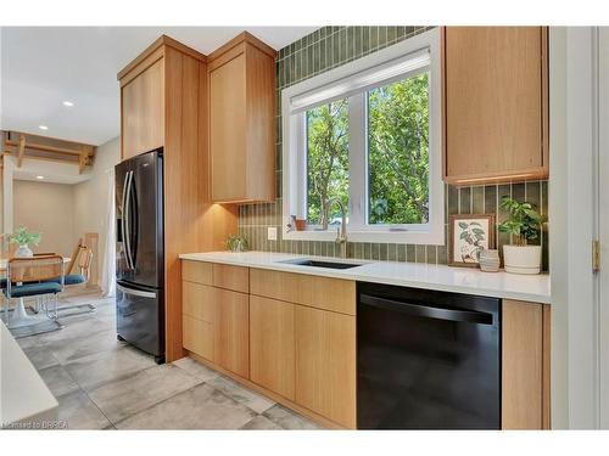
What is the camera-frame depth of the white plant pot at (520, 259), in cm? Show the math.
Edges: (503, 259), (541, 259)
Real size across the view ≈ 17.7 cm
Size in pixels = 541 - 503 = 38 px
Focal length ≈ 300 px
Distance from the camera = focal length × real size / size in pixels = 300 × 17.7 / 38 = 139.7 cm
